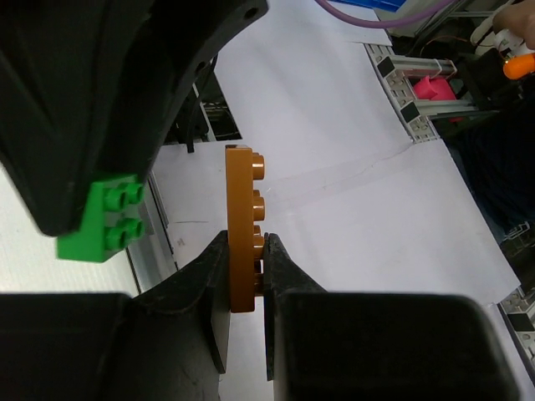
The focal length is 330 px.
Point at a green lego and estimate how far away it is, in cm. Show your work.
Position in the image: (110, 225)
Edges: (100, 179), (100, 261)
Apparent span = 261 - 179 = 82 px
Actual span: about 3.2 cm
Depth = focal length * actual span / apparent span = 330 * 3.2 / 82 = 12.9 cm
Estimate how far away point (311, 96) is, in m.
0.534
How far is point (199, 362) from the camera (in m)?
0.067
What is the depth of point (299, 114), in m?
0.504
